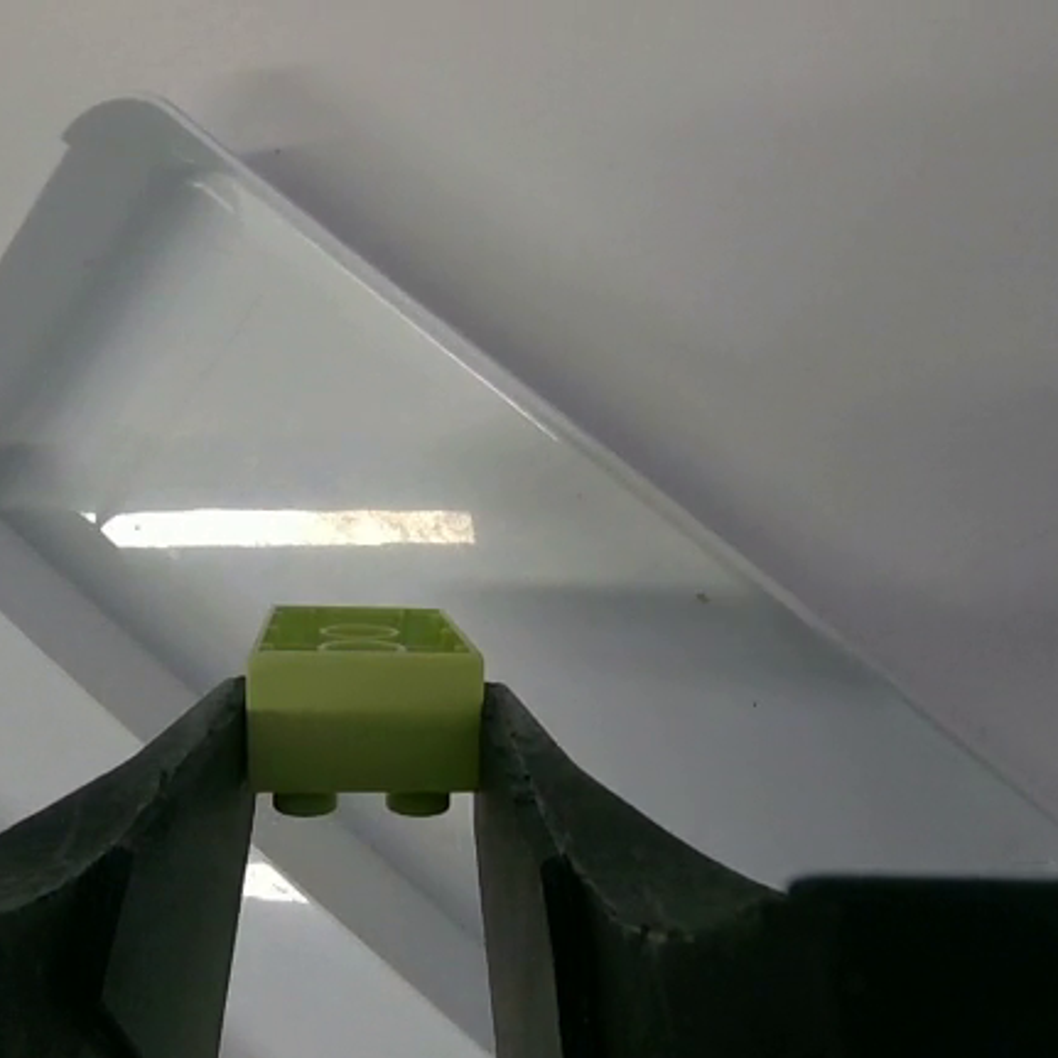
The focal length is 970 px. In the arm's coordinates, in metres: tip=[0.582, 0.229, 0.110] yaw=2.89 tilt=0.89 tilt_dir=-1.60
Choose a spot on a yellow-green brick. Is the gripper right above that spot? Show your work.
Yellow-green brick: pixel (366, 700)
Spot straight below the gripper: (365, 703)
Error right in the image ~ 0.006 m
Error up in the image ~ 0.002 m
Image right, in the arm's axes = (cos(yaw), sin(yaw)) = (cos(2.89), sin(2.89)) = (-0.969, 0.249)
Image up, in the arm's axes = (-sin(yaw), cos(yaw)) = (-0.249, -0.969)
Move = error right * image right + error up * image up = 0.006 * (-0.969, 0.249) + 0.002 * (-0.249, -0.969) = (-0.006, 0.000) m
New position = tip + move = (0.582, 0.229) + (-0.006, 0.000) = (0.576, 0.229) m
Distance to move = sqrt((-0.006)**2 + 0.000**2) = 0.006 m
Lined up (within 0.02 m)? 0.006 < 0.02, so yes
